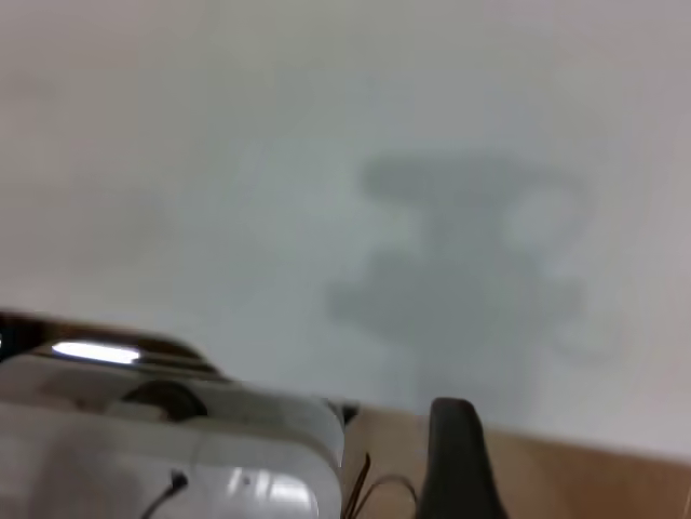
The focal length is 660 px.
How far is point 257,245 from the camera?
0.427m

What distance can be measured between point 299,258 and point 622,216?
0.693ft

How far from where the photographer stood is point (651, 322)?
0.438 meters

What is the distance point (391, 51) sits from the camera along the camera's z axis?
414mm

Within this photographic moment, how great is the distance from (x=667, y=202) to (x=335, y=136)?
219 mm

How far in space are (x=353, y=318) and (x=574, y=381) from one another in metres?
0.154

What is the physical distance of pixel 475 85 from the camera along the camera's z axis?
0.418 m

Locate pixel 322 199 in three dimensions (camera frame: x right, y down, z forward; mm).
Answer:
(-11, -43, 424)

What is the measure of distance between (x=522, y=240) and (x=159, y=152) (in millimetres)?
240

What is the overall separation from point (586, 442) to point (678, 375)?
7.5 centimetres

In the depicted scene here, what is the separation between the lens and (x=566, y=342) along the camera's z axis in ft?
1.438

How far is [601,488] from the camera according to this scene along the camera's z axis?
849 mm

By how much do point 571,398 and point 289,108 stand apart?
0.266 meters

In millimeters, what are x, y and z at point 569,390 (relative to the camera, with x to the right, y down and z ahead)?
(154, 84, 442)

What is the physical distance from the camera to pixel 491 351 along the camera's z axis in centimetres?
43.8

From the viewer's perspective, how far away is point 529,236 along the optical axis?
43.0 cm

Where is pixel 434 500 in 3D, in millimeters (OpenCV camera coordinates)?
(13, 32, 91)

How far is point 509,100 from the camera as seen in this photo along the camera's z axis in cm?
41.9
